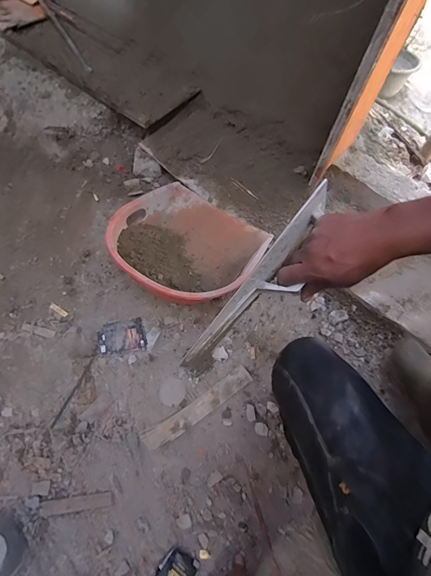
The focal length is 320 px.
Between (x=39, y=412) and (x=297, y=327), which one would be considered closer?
(x=39, y=412)

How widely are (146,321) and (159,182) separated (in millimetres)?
526

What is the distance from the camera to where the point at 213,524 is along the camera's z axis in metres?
0.704

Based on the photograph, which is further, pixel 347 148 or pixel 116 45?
pixel 116 45

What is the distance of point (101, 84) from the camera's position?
1172 mm

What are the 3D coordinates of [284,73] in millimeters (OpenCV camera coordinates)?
(223, -691, 1048)

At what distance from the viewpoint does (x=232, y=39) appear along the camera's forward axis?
108.2 centimetres

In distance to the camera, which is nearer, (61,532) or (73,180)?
(61,532)

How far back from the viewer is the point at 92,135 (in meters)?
1.183

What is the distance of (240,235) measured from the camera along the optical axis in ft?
3.383

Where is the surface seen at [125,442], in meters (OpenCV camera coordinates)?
(-0.210, 0.360, 0.760)

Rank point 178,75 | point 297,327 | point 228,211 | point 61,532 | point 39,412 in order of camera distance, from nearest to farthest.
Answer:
1. point 61,532
2. point 39,412
3. point 297,327
4. point 228,211
5. point 178,75

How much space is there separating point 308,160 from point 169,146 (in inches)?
19.54

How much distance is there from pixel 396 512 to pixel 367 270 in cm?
32.1

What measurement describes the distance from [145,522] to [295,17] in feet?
4.646

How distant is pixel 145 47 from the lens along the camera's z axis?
1.298m

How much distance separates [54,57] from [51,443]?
136.0 centimetres

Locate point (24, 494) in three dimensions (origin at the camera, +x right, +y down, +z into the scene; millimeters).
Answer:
(-410, 444, 696)

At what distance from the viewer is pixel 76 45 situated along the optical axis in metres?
1.269

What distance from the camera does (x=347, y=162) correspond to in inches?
42.30

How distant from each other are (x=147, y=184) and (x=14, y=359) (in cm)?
69.3

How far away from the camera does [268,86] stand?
1.095 metres

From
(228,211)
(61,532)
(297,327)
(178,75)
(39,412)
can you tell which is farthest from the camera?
(178,75)
